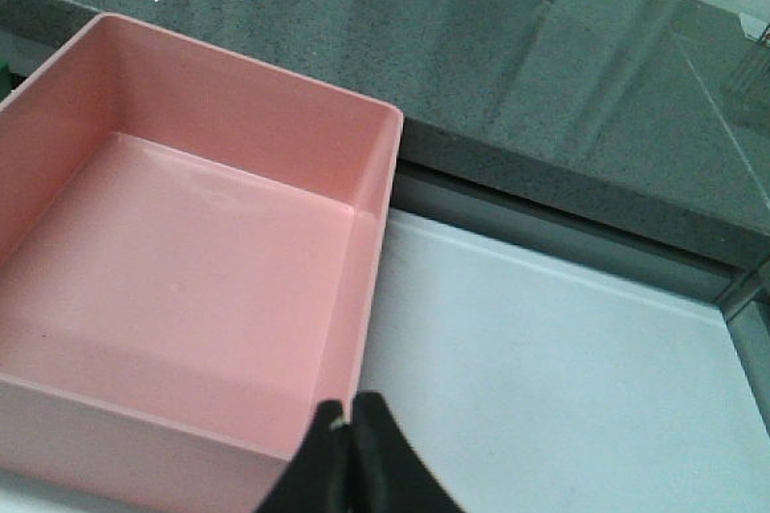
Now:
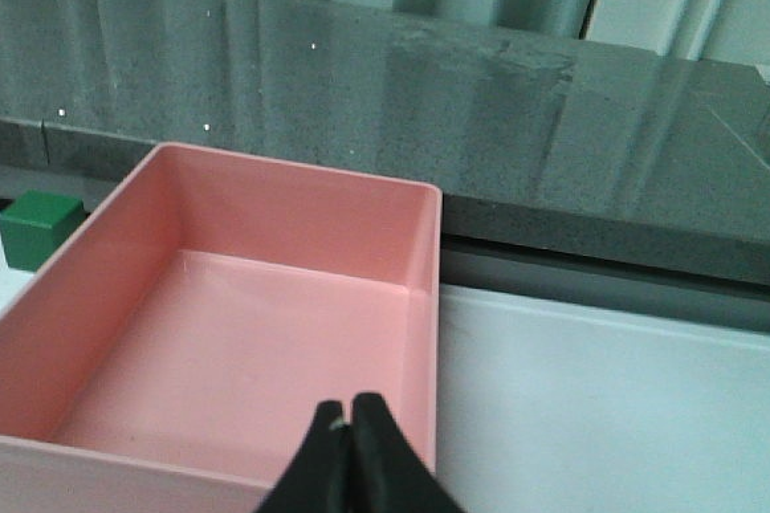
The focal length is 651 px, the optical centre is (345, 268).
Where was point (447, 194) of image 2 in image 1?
[409, 118]
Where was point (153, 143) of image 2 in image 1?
[93, 11]
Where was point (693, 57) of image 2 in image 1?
out of view
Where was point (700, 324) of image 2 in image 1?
[629, 280]
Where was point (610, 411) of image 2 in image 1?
[528, 359]
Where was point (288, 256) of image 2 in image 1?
[233, 157]
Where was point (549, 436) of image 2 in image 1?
[467, 378]
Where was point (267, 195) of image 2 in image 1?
[216, 89]
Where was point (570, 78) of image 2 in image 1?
[554, 0]
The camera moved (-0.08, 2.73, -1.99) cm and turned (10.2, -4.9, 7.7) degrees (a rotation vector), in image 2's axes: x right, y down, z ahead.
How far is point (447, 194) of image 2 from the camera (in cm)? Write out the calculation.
Same point in image 1: (409, 118)
Lens distortion: small
Corrected for the turn = (409, 118) rotated by (-10.2, 4.9, -7.7) degrees = (451, 224)
Shift in y = 224 - 194 = 30 px
Pixels from centre = 224 - 268 = -44 px
Depth = (focal length * move down - pixels from centre * move ahead) / shift = (651 * 2.73 - (-44) * (-1.99)) / 30 = (1777.23 - 87.56) / 30 = 1689.67 / 30 = 56.3 cm
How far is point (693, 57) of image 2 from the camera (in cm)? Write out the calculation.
Same point in image 1: out of view, so can't triangulate
Depth by eye: about 105.0 cm
